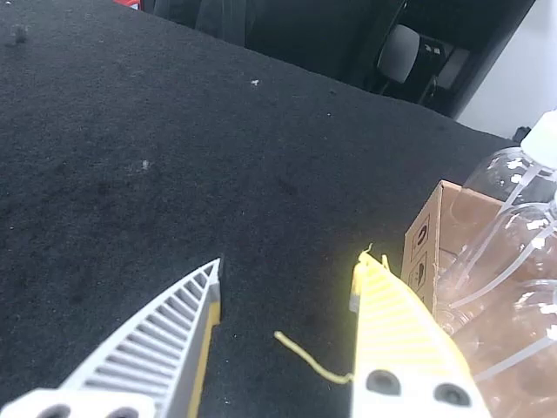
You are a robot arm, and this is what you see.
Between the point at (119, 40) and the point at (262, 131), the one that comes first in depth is the point at (262, 131).
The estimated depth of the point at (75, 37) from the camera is 47.2 centimeters.
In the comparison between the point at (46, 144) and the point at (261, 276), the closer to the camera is the point at (261, 276).
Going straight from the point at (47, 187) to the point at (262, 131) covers 20.7 centimeters.
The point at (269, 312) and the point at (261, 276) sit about 2.9 centimeters from each other.
